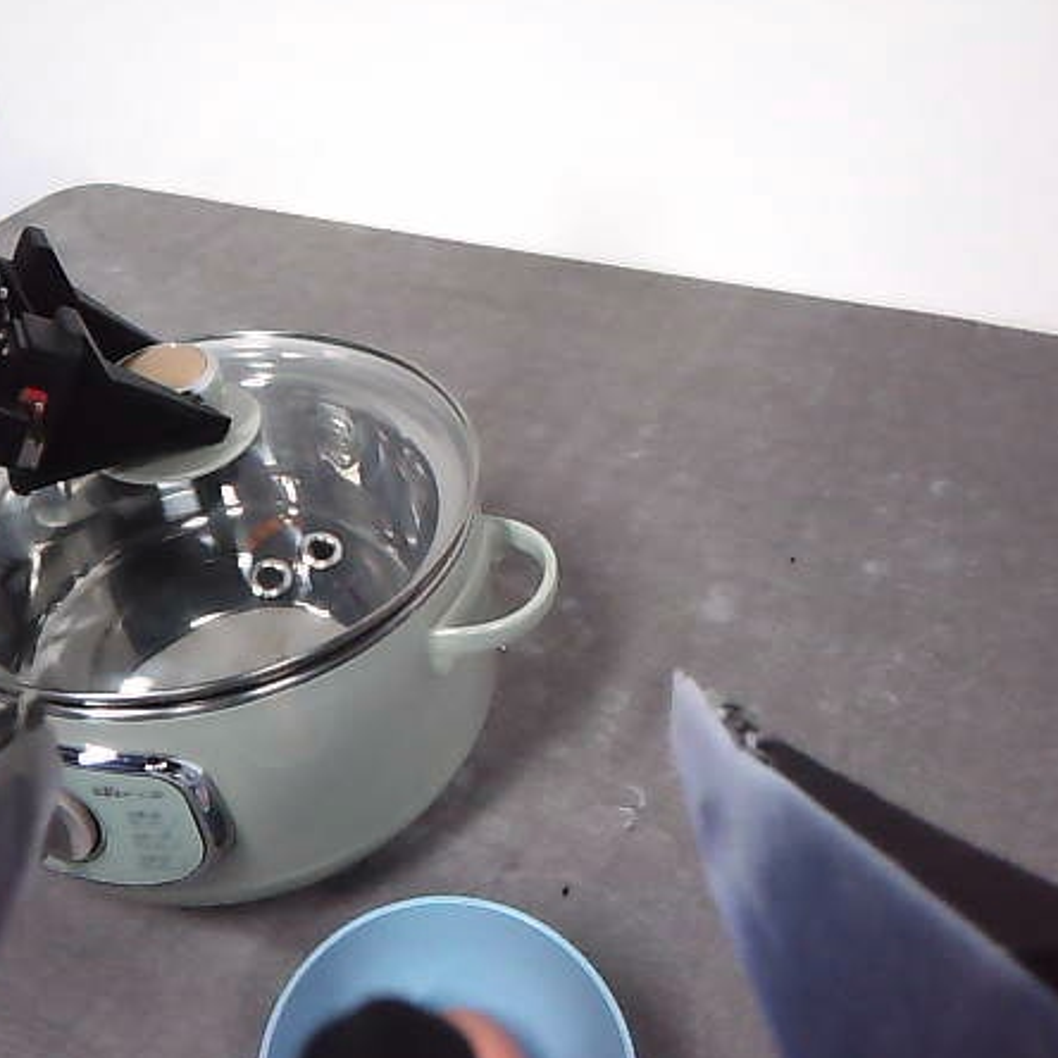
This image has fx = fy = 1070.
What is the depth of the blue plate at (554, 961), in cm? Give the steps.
Physical size: about 10.9 cm
Opposite edges: (282, 993), (611, 993)
Apparent size = 611 - 282 = 329 px
Depth = focal length * physical size / apparent size = 1070 * 10.9 / 329 = 35.4 cm
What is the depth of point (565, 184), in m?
0.836
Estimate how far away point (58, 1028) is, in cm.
41.7
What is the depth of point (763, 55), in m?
0.707
